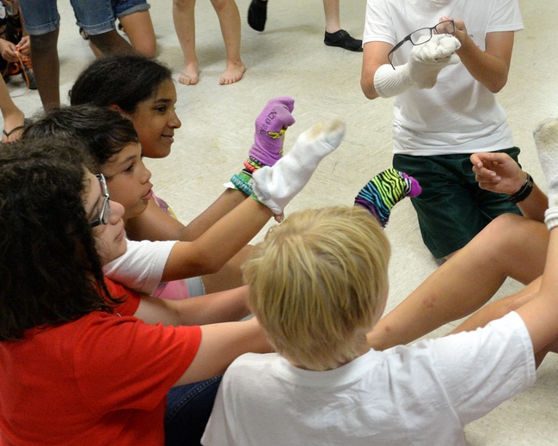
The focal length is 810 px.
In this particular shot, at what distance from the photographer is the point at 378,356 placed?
1.10 metres

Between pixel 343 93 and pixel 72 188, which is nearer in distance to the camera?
pixel 72 188

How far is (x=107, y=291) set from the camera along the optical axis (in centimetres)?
130

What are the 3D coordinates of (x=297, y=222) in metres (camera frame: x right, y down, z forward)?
(0.02, 0.00, 1.07)

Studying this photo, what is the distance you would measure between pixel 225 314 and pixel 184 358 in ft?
1.43

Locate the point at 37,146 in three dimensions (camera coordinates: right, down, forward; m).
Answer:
(-0.37, -0.12, 1.25)

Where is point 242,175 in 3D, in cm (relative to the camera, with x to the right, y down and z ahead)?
(-8, -10, 171)

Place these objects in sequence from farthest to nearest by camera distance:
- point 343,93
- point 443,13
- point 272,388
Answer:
1. point 343,93
2. point 443,13
3. point 272,388

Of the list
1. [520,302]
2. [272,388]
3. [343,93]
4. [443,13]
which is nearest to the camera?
[272,388]

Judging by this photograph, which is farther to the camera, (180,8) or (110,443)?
(180,8)

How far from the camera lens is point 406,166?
2307mm

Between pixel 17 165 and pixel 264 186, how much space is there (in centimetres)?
52

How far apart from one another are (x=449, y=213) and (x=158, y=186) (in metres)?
1.12

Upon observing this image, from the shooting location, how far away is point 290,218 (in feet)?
3.61

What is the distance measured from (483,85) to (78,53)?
8.76 feet

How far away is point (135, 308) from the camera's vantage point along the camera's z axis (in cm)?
144

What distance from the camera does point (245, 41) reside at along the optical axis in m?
4.23

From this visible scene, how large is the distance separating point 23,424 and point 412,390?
0.54m

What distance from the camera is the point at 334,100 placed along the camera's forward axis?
3360mm

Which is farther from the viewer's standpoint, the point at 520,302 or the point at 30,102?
the point at 30,102

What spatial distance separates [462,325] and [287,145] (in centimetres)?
161

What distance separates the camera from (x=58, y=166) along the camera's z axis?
3.82ft

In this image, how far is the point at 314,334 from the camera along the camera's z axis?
1.03m
